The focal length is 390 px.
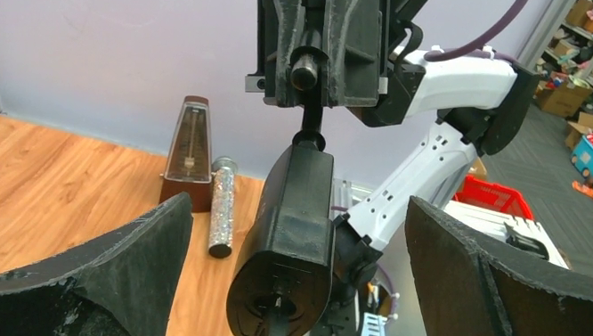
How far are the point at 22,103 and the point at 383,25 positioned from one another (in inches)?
35.59

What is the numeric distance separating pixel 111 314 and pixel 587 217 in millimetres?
3381

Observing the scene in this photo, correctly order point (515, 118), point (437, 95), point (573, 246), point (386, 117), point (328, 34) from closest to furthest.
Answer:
point (328, 34) < point (386, 117) < point (437, 95) < point (515, 118) < point (573, 246)

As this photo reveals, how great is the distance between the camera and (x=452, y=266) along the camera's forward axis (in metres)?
0.102

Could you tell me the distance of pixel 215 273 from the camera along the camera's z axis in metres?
0.613

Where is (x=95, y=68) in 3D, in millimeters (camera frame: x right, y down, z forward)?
(-408, -203, 778)

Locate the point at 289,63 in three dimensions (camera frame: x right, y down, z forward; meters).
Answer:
(-0.002, -0.037, 0.135)

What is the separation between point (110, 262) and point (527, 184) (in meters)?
3.313

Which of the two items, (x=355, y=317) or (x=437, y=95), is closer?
(x=437, y=95)

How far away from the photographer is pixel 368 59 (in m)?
0.189

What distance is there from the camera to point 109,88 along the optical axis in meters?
0.800

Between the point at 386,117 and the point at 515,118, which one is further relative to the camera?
the point at 515,118

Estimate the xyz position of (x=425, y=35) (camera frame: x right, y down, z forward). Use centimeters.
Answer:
(23.5, -24.3, 69.3)

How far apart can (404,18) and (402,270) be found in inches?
20.84

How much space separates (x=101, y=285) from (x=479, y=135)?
49.9 cm

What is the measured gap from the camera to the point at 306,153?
0.447 feet

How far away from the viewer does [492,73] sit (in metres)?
0.424

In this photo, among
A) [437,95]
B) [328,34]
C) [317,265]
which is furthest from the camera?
[437,95]

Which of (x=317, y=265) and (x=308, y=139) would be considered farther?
(x=308, y=139)

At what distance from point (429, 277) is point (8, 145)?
0.836m

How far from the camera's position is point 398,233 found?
79.5cm

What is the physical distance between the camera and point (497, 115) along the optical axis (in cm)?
47.3

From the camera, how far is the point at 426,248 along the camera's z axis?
124mm
